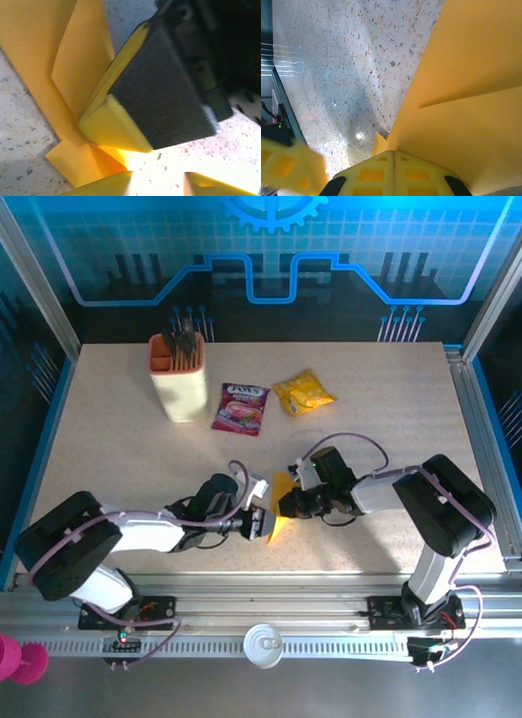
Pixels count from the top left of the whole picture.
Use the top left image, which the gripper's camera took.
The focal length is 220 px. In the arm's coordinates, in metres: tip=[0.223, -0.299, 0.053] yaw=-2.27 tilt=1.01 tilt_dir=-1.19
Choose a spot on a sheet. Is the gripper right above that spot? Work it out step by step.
Sheet: at (38, 35)
Where the gripper would land: (113, 184)
Error right in the picture ≈ -0.054 m
Error up in the picture ≈ 0.079 m
Picture right, in the arm's axes = (cos(yaw), sin(yaw)) = (cos(-2.27), sin(-2.27)) = (-0.644, -0.765)
Picture up, in the arm's axes = (-sin(yaw), cos(yaw)) = (0.765, -0.644)
Move = error right × picture right + error up × picture up = -0.054 × (-0.644, -0.765) + 0.079 × (0.765, -0.644) = (0.095, -0.010) m
Goal = tip + move = (0.223, -0.299) + (0.095, -0.010) = (0.318, -0.309) m
Distance to move = √(0.095² + (-0.010)²) = 0.096 m
Lined up (within 0.02 m)? 0.096 ≥ 0.02, so no
